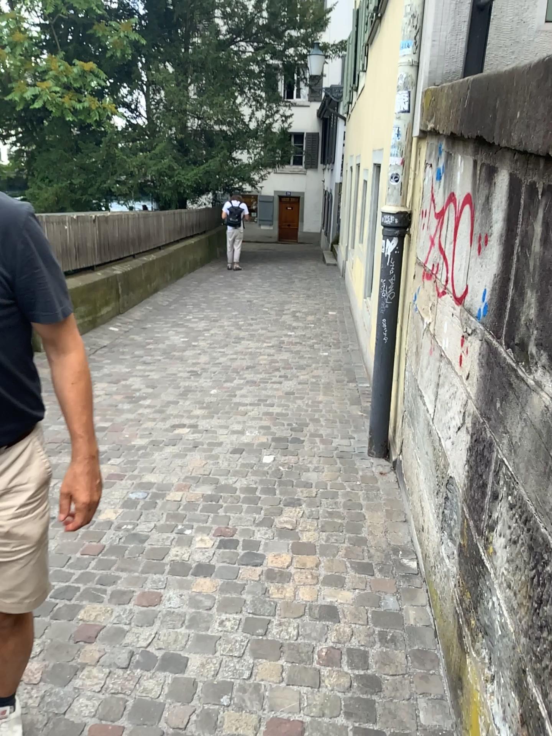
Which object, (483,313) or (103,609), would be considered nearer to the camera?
(483,313)

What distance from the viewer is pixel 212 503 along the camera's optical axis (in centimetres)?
292

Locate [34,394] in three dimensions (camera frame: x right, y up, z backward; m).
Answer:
(-0.49, -0.07, -1.25)

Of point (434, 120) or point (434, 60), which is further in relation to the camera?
point (434, 60)

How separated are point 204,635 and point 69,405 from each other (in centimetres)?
107

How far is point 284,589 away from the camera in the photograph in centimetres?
226

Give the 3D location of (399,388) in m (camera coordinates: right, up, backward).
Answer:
(0.62, -0.14, -3.05)

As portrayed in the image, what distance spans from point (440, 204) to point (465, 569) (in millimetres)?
1244

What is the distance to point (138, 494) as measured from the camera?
9.87 ft

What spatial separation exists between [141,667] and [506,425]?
1333 millimetres

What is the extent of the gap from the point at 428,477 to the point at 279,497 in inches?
33.8

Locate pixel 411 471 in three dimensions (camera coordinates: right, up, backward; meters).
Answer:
(0.61, -0.50, -2.72)

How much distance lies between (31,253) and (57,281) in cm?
7

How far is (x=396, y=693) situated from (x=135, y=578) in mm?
1042

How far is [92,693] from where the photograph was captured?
1.77 m

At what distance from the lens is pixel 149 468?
10.8ft

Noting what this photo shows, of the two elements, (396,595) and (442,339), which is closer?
(442,339)

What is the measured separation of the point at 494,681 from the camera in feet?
4.06

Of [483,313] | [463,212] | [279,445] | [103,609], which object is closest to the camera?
[483,313]

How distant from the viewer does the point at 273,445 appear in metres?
3.61

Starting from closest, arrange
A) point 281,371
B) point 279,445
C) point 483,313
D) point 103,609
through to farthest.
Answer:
point 483,313 < point 103,609 < point 279,445 < point 281,371

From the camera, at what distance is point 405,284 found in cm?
300

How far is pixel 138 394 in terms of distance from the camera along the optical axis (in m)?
4.41
